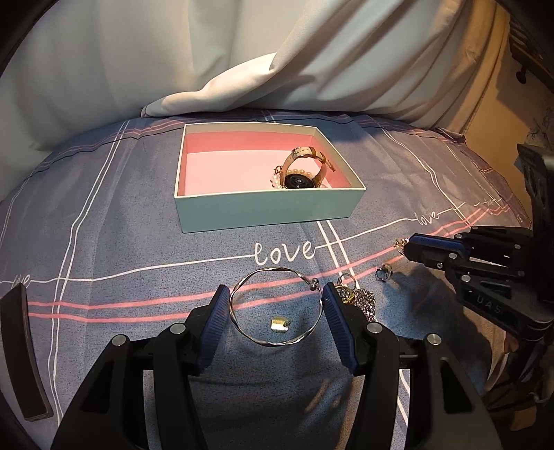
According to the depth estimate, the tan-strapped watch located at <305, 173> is 28.6 cm from the camera.
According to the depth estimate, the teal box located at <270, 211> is 20.9 cm from the camera.
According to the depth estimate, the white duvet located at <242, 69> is 26.0 cm from the camera.
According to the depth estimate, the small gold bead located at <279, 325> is 15.7 cm from the camera.
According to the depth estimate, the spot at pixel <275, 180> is 26.9 cm from the camera.
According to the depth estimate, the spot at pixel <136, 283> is 15.8 cm from the camera.
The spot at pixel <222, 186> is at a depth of 25.2 cm.
